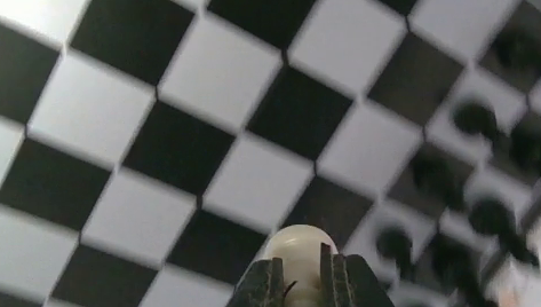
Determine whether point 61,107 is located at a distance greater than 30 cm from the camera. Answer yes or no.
No
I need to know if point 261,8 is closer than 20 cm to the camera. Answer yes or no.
Yes
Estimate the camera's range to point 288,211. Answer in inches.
Around 7.7 in
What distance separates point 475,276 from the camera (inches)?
Around 8.4 in
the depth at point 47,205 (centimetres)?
Around 18.1 cm
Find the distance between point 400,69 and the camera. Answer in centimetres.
Around 17.6 cm
